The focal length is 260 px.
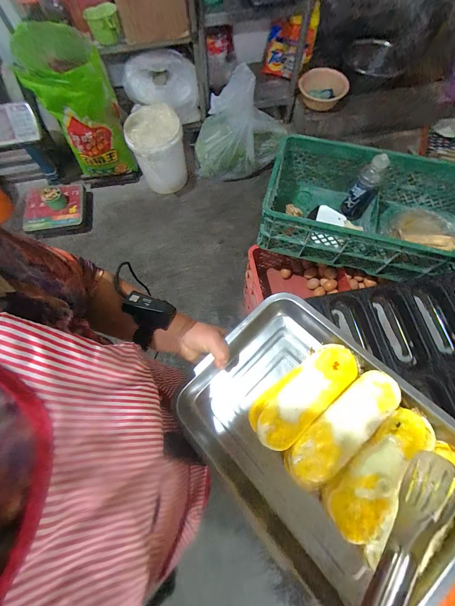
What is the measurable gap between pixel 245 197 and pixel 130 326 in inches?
58.35

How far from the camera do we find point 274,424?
1.070ft

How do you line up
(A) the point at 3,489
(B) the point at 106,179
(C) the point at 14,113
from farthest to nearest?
(B) the point at 106,179 > (C) the point at 14,113 > (A) the point at 3,489

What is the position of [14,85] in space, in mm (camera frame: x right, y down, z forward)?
(-1068, -1092, 1315)

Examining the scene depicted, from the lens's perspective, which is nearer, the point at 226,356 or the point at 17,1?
the point at 226,356

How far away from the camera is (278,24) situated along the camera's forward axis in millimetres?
1498

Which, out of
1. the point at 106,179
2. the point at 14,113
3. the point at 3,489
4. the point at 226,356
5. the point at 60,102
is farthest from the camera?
the point at 106,179

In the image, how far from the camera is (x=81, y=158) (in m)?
1.431

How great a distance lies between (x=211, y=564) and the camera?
1087 mm

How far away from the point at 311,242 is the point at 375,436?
601mm

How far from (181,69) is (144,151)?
509 mm

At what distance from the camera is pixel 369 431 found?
1.018ft

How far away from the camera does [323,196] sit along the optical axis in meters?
0.962

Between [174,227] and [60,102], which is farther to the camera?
[174,227]

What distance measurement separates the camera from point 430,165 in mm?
807

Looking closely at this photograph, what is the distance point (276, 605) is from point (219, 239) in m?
1.590

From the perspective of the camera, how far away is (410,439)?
30.9cm

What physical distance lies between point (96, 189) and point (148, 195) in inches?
12.60

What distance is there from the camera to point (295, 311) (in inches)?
16.12

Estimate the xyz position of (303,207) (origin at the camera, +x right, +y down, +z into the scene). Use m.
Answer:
(0.273, -0.343, 0.941)

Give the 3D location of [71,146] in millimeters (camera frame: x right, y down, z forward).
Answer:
(-825, -829, 1391)

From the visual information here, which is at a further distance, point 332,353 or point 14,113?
point 14,113

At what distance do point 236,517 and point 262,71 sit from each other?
2.528 m
